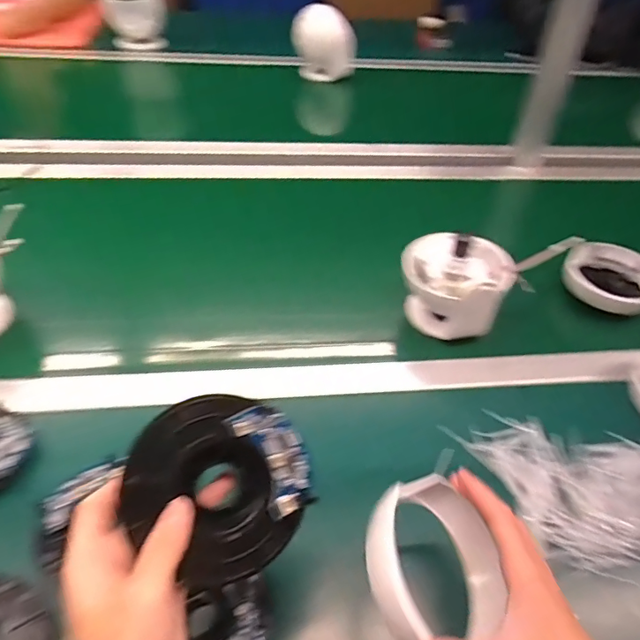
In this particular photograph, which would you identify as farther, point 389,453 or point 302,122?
point 302,122

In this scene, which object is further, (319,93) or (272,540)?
(319,93)

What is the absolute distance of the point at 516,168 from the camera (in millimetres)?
887

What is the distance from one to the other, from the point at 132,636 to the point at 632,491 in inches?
16.81

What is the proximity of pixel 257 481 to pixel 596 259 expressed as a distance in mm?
577

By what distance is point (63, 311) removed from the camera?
3.542 ft

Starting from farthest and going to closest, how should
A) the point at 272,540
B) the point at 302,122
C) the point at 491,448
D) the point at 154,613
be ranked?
the point at 302,122 → the point at 491,448 → the point at 272,540 → the point at 154,613

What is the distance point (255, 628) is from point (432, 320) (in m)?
0.365

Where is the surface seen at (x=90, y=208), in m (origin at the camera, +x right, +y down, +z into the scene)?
(-0.445, -0.215, 1.028)

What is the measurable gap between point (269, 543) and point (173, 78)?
4.362ft

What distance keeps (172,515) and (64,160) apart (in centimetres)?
81.4

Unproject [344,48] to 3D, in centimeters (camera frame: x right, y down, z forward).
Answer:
(5.8, -58.3, 110.3)

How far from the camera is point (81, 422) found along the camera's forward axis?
1.630 feet

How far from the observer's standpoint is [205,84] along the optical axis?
1.317m

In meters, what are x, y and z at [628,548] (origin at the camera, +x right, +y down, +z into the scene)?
(0.265, 0.196, 0.394)

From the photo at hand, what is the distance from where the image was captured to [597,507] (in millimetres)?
419

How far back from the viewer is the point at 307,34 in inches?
44.03

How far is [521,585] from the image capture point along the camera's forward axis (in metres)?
0.271

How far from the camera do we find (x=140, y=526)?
0.860 ft

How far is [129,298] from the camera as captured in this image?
3.663 feet

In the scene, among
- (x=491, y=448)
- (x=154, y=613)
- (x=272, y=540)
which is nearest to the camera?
(x=154, y=613)

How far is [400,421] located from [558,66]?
0.661 metres

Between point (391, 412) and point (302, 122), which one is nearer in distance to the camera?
point (391, 412)
